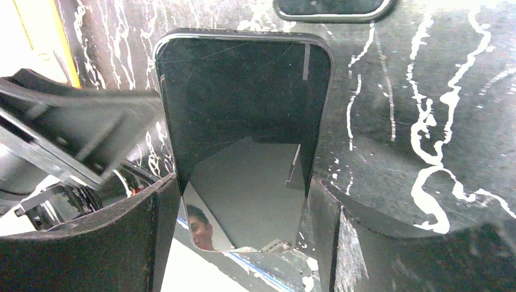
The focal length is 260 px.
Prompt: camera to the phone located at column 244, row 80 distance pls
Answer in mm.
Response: around 106 millimetres

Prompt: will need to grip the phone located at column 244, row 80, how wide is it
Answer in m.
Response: around 0.067 metres

